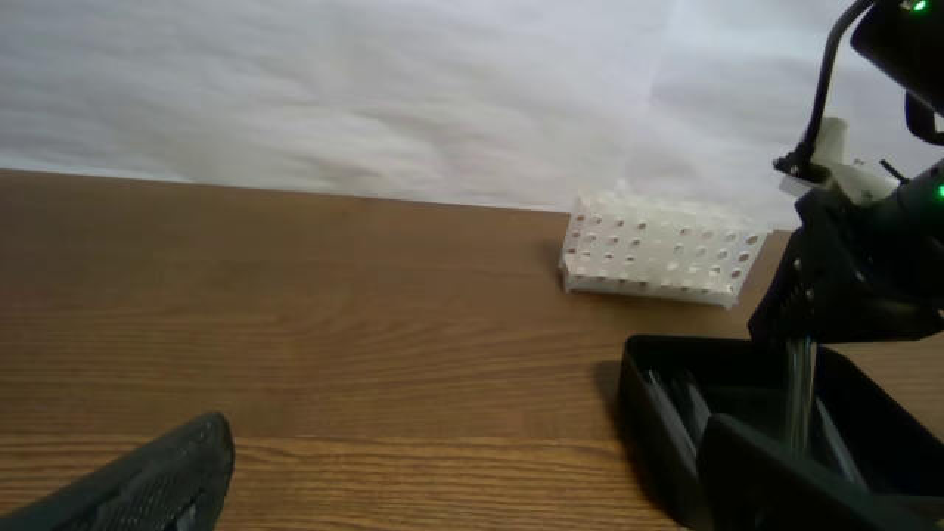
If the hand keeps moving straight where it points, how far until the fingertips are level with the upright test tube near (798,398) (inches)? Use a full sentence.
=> The axial distance from the jaws to the upright test tube near (798,398) is 6.3 inches.
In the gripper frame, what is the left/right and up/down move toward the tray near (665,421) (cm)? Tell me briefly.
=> It's 12.1 centimetres right and 14.1 centimetres down.
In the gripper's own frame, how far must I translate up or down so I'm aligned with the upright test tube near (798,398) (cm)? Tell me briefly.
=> The gripper should go 12.8 centimetres down.
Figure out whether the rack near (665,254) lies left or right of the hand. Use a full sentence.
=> To grasp the rack near (665,254), the jaws have to slide right.
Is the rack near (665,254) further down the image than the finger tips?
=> No.
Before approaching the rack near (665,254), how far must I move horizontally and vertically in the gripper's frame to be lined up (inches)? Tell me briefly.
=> Go 7.7 inches right and 5.1 inches down.
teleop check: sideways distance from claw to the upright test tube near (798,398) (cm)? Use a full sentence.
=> The horizontal offset in the image from the tool tip to the upright test tube near (798,398) is 20.3 centimetres right.
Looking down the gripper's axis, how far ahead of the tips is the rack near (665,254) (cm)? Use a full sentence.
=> For the fingertips to be even with the rack near (665,254), the arm must advance 37.3 centimetres.
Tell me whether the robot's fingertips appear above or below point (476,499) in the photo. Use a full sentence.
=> In the photo, the robot's fingertips are above point (476,499).
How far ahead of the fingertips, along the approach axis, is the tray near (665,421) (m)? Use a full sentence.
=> The remaining forward travel before the fingers are even with the tray near (665,421) is 0.154 metres.
